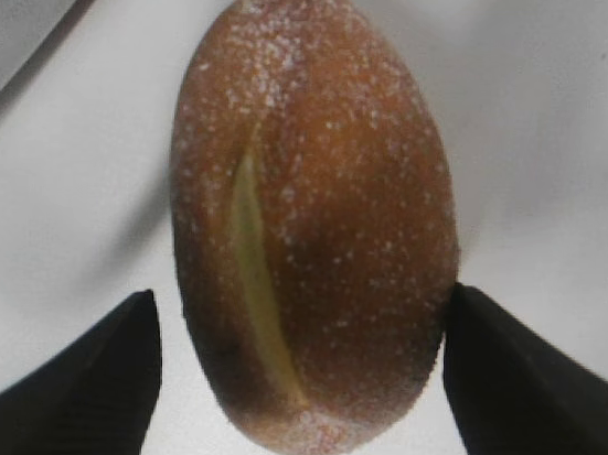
(1) Based on this photo, what's the distance between the bread at (315, 217) and the spot at (301, 355)?
Solution: 28 millimeters.
(2) What's nearer the camera in this picture, the spot at (530, 39) or the spot at (31, 382)?
Solution: The spot at (31, 382).
(3) What's the straight distance from the spot at (31, 382) over to the spot at (290, 285)?
Solution: 46 millimeters.
(4) Determine whether the spot at (132, 139) is positioned farther from the camera than the bread at (315, 217). (yes/no)
Solution: Yes.
(5) I want the one farther from the camera, the spot at (290, 285) or the spot at (167, 240).
Solution: The spot at (167, 240).
(6) Which one's further back, the spot at (113, 118) or the spot at (301, 355)?
Solution: The spot at (113, 118).
